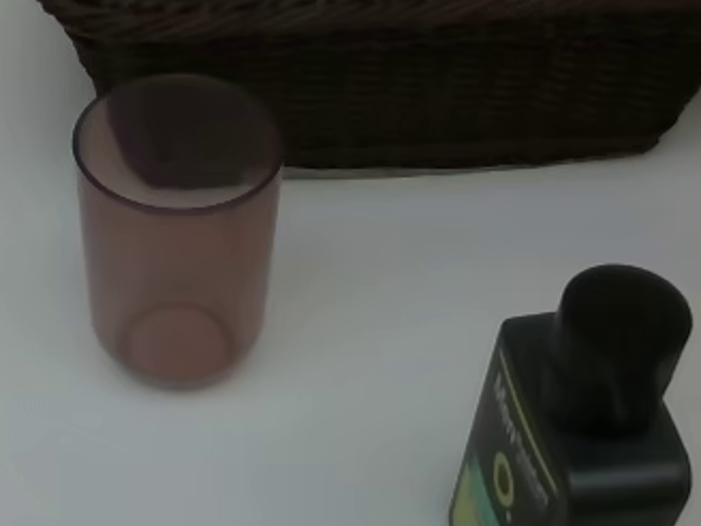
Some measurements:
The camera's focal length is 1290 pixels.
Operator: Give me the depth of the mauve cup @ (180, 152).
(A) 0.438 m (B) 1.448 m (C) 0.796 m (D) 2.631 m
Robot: (A)
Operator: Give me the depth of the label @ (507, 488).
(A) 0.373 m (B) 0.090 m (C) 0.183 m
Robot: (A)
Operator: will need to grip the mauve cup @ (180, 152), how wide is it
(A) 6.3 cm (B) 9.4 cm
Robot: (A)
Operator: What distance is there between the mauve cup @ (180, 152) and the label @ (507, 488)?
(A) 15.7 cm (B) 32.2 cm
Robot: (A)
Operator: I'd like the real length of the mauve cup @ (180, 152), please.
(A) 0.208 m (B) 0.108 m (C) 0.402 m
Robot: (B)
